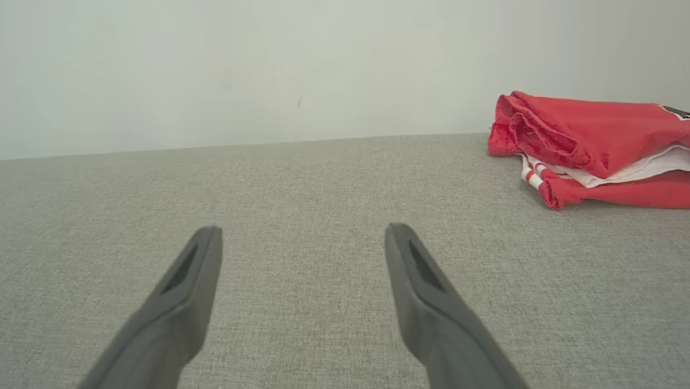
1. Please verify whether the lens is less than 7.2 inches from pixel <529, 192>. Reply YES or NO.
NO
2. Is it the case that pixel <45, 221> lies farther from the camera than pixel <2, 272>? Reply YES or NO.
YES
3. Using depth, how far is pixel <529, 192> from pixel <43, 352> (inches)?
about 13.2 inches
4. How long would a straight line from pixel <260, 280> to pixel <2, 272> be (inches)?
about 7.5 inches
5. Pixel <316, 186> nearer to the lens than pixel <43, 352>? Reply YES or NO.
NO
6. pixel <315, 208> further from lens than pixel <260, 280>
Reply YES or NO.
YES
